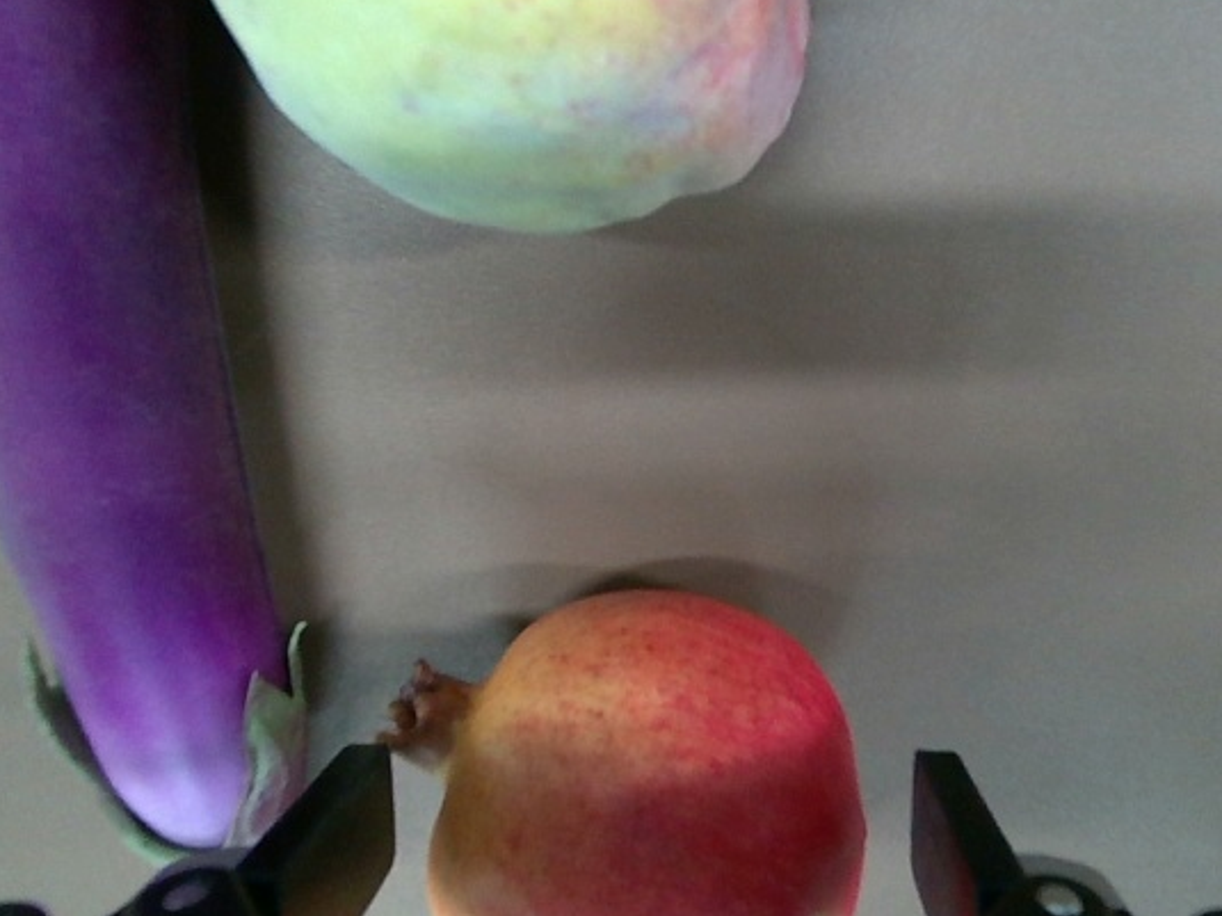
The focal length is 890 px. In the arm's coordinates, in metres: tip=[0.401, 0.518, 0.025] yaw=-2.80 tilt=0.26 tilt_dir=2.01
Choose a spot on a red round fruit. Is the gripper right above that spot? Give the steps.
Red round fruit: pixel (645, 812)
Spot straight below the gripper: (660, 770)
Error right in the picture: about -0.002 m
Error up in the picture: about 0.019 m, after correcting for the viewing angle (in raw pixels, the point is below the landing spot)
Picture right, in the arm's axes = (cos(yaw), sin(yaw)) = (cos(-2.80), sin(-2.80)) = (-0.942, -0.335)
Picture up, in the arm's axes = (-sin(yaw), cos(yaw)) = (0.335, -0.942)
Move = error right * picture right + error up * picture up = -0.002 * (-0.942, -0.335) + 0.019 * (0.335, -0.942) = (0.008, -0.017) m
Target = tip + move = (0.401, 0.518) + (0.008, -0.017) = (0.409, 0.501) m
Distance to move = sqrt(0.008^2 + (-0.017)^2) = 0.019 m
Lined up (within 0.02 m)? 0.019 < 0.02, so yes
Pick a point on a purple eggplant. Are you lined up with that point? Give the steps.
Purple eggplant: pixel (99, 403)
Spot straight below the gripper: (660, 770)
Error right in the picture: about -0.080 m
Error up in the picture: about 0.075 m
Picture right, in the arm's axes = (cos(yaw), sin(yaw)) = (cos(-2.80), sin(-2.80)) = (-0.942, -0.335)
Picture up, in the arm's axes = (-sin(yaw), cos(yaw)) = (0.335, -0.942)
Move = error right * picture right + error up * picture up = -0.080 * (-0.942, -0.335) + 0.075 * (0.335, -0.942) = (0.100, -0.044) m
Target = tip + move = (0.401, 0.518) + (0.100, -0.044) = (0.501, 0.474) m
Distance to move = sqrt(0.100^2 + (-0.044)^2) = 0.109 m
Lined up (within 0.02 m)? 0.109 >= 0.02, so no
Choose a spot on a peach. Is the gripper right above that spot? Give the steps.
Peach: pixel (494, 35)
Spot straight below the gripper: (660, 770)
Error right in the picture: about -0.011 m
Error up in the picture: about 0.122 m
Picture right, in the arm's axes = (cos(yaw), sin(yaw)) = (cos(-2.80), sin(-2.80)) = (-0.942, -0.335)
Picture up, in the arm's axes = (-sin(yaw), cos(yaw)) = (0.335, -0.942)
Move = error right * picture right + error up * picture up = -0.011 * (-0.942, -0.335) + 0.122 * (0.335, -0.942) = (0.051, -0.111) m
Target = tip + move = (0.401, 0.518) + (0.051, -0.111) = (0.452, 0.407) m
Distance to move = sqrt(0.051^2 + (-0.111)^2) = 0.122 m
Lined up (within 0.02 m)? 0.122 >= 0.02, so no
